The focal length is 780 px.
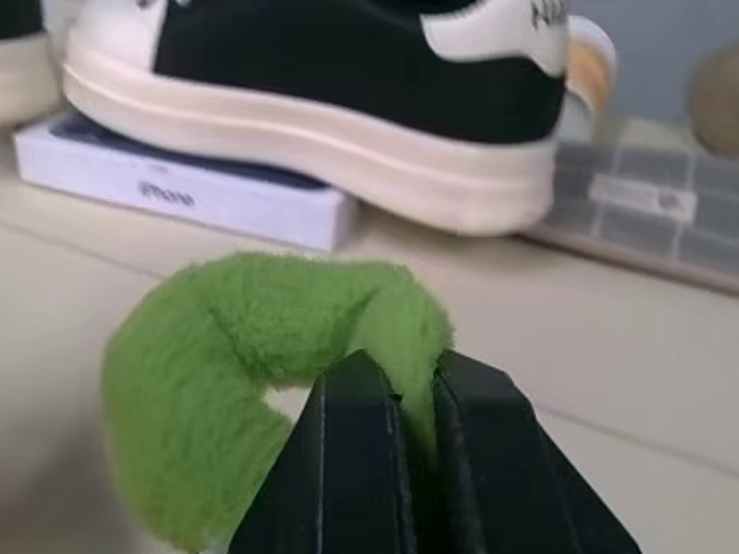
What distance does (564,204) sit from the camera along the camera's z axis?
16.07 inches

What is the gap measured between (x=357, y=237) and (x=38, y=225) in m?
0.155

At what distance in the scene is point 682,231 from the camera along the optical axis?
395 millimetres

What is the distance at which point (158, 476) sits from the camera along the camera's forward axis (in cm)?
9.5

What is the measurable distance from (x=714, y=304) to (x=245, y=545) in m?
0.353

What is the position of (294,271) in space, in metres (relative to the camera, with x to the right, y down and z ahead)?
(-0.011, -0.001, 0.112)

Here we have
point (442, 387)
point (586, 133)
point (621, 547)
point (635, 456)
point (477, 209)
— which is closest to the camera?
point (621, 547)

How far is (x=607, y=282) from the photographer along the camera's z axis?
0.378m

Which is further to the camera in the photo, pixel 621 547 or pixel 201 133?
pixel 201 133

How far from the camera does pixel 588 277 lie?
0.381 meters

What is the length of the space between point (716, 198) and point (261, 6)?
9.85 inches

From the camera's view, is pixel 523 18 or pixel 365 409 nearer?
pixel 365 409

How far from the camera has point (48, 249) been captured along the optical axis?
34.8cm

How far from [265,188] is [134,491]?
28.2 centimetres

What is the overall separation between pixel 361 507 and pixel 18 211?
359 millimetres

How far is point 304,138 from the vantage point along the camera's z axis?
1.190ft

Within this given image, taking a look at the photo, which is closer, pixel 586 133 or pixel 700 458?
pixel 700 458

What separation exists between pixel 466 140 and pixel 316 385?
26.1 cm

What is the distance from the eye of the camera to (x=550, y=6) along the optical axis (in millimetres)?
323

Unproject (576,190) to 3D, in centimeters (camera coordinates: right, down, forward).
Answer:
(10.8, -4.5, 41.8)

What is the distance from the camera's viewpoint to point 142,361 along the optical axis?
0.337ft

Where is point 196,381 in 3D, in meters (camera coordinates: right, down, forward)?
(-0.023, 0.014, 0.100)

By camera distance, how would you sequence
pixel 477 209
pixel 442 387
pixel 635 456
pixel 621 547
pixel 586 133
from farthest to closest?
pixel 586 133 → pixel 477 209 → pixel 635 456 → pixel 442 387 → pixel 621 547
